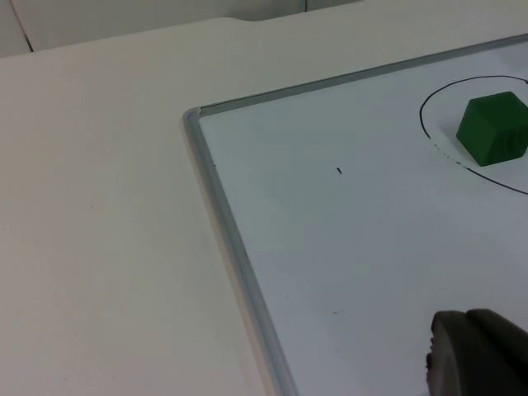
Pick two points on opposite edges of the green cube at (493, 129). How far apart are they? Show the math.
Real size ≈ 6.8 cm
Opposite edges: (486, 95), (500, 162)
Size in pixels = sqrt((500 - 486)^2 + (162 - 95)^2) = 68 px
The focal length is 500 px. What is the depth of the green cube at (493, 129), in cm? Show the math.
Distance = focal length * real size / size in pixels = 500 * 6.8 / 68 = 50.0 cm
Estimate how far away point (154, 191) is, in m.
0.512
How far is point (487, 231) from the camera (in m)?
0.466
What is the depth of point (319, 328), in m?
0.406
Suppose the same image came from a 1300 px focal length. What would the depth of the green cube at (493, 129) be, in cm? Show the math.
Distance = focal length * real size / size in pixels = 1300 * 6.8 / 68 = 130.0 cm
